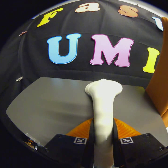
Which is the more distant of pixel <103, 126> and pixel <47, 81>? Probably pixel <47, 81>.
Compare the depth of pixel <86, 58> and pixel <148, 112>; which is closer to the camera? Should be pixel <148, 112>.
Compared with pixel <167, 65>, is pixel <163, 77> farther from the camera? Yes.
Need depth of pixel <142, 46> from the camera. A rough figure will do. The camera is 453 millimeters from pixel <142, 46>.
